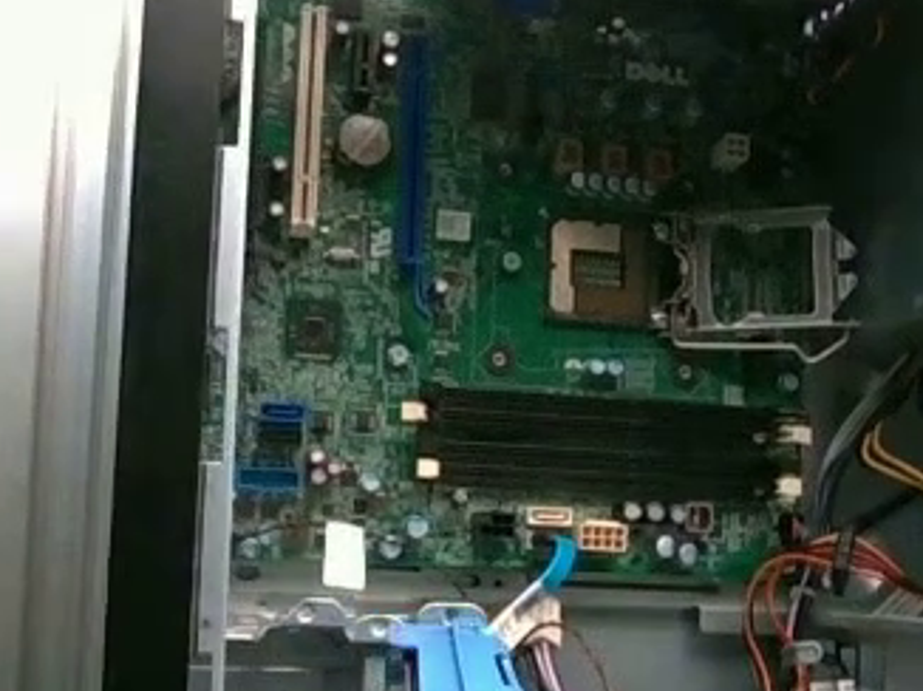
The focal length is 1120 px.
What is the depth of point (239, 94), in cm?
26.9
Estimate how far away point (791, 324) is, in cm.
42.8
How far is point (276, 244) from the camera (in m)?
0.421
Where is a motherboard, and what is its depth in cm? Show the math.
Position in the image: (536, 312)
Opposite edges: (530, 563), (560, 17)
Apparent size = sqrt((560 - 530)**2 + (563 - 17)**2) = 547 px
Real size ~ 21.7 cm
Depth = focal length * real size / apparent size = 1120 * 21.7 / 547 = 44.4 cm
